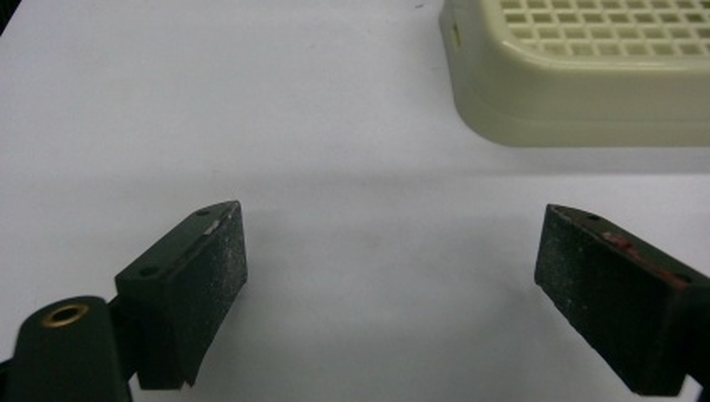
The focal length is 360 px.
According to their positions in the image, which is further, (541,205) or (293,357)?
(541,205)

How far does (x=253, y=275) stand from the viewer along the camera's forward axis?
10.4 centimetres

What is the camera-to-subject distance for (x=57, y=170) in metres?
0.106

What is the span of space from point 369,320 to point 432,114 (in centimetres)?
7.7

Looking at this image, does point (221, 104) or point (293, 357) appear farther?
point (221, 104)

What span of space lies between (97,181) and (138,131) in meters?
0.028

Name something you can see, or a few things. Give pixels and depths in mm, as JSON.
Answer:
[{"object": "soap dish", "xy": [586, 76], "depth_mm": 103}]

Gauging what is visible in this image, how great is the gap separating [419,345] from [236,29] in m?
0.142

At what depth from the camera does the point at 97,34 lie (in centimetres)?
15.0

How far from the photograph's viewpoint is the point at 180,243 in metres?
0.069

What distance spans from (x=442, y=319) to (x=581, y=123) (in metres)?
0.079

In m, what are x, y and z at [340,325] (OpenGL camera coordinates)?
(-0.003, -0.034, -0.098)

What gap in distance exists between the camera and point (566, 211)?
8.1cm

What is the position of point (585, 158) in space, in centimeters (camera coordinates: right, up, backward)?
(8.1, 1.5, -12.5)

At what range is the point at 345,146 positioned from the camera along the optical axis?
0.125 meters

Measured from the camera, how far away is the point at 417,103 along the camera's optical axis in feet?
0.446

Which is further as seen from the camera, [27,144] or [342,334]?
[27,144]

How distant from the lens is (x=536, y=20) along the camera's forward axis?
0.452 ft
